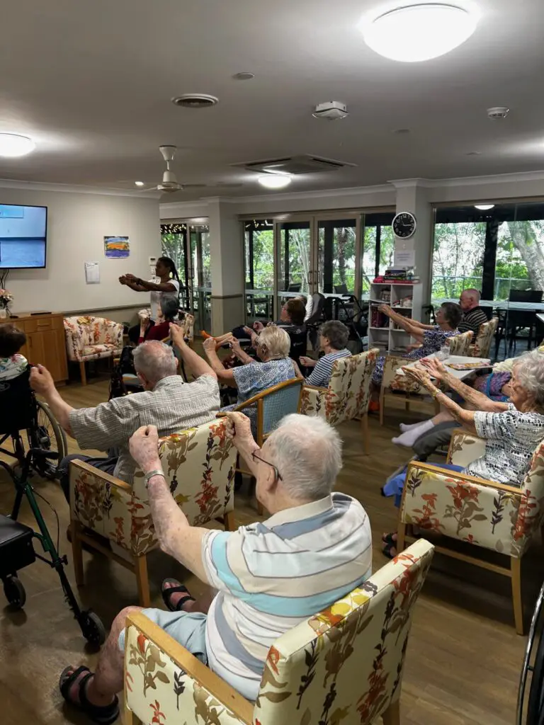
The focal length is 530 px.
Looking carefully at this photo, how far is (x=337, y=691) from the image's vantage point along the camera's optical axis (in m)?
1.15

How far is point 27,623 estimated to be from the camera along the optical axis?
2270 mm

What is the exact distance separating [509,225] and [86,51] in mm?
5910

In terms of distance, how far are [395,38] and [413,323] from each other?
3590mm

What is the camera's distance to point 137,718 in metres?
1.42

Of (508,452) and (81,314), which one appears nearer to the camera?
(508,452)

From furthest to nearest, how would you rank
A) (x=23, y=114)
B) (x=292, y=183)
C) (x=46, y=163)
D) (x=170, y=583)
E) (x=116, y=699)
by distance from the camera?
(x=292, y=183), (x=46, y=163), (x=23, y=114), (x=170, y=583), (x=116, y=699)

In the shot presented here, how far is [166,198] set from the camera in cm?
913

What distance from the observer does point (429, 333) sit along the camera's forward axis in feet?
16.0

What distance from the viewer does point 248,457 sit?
6.41 ft

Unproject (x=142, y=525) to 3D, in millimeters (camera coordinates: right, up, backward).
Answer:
(-527, -665, -2168)

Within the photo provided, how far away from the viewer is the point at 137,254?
7844mm

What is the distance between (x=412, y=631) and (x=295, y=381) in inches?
58.3

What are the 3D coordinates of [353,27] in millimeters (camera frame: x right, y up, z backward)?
(320, 1312, -2082)

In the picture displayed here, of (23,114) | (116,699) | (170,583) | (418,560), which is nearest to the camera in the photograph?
(418,560)

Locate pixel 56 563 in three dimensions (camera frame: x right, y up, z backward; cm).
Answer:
(-85, -79, -210)

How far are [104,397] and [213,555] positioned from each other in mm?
4916

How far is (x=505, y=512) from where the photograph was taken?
2.19m

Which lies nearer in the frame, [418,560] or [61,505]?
[418,560]

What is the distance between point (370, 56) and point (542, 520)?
90.8 inches

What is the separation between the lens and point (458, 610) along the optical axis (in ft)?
7.78

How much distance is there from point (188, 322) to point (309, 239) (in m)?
3.34
